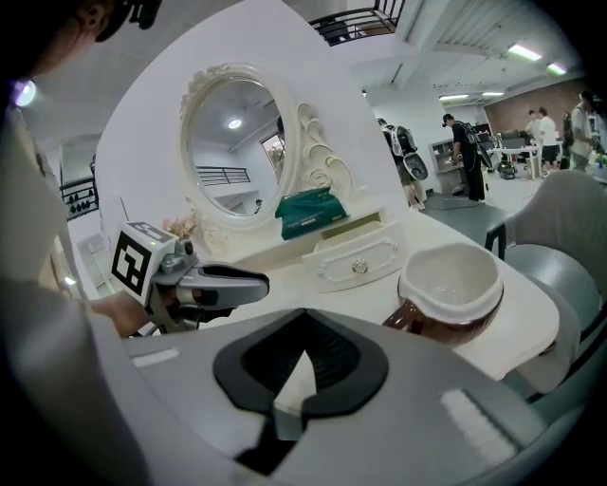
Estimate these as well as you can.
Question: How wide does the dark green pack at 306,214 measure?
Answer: ~8.2 centimetres

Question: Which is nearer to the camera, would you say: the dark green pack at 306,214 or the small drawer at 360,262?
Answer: The small drawer

